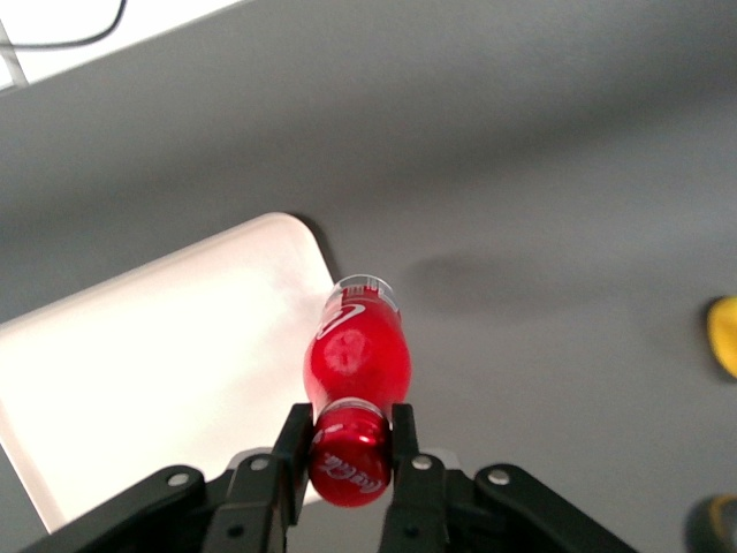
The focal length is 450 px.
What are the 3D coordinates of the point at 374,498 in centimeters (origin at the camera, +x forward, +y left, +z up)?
(13.0, 0.0, -6.5)

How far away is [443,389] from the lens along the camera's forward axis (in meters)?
0.411

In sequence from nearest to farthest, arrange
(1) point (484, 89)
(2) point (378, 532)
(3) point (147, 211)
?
(1) point (484, 89)
(3) point (147, 211)
(2) point (378, 532)

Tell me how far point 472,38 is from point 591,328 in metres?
0.270

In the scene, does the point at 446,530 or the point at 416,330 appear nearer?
the point at 446,530

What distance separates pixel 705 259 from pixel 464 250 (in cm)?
20.8

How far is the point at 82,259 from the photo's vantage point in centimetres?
40.8

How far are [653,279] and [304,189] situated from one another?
12.42 inches

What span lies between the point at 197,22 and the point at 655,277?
45.1cm

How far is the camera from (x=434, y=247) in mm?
391

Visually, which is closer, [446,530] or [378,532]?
[446,530]

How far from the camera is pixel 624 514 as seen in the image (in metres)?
0.422

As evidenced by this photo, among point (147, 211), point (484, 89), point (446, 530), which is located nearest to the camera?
point (446, 530)

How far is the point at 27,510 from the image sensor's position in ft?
1.470

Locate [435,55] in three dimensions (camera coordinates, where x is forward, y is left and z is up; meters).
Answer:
(0.366, -0.052, 0.184)

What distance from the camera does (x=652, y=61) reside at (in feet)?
1.178

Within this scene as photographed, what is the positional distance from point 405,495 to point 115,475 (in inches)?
18.12

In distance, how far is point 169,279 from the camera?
406 millimetres

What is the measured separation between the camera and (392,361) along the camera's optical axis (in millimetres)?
178

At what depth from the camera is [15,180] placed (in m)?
0.398

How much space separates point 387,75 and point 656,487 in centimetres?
45.2

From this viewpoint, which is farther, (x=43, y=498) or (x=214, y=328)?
(x=43, y=498)

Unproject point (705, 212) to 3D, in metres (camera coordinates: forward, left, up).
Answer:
(0.375, -0.283, 0.055)
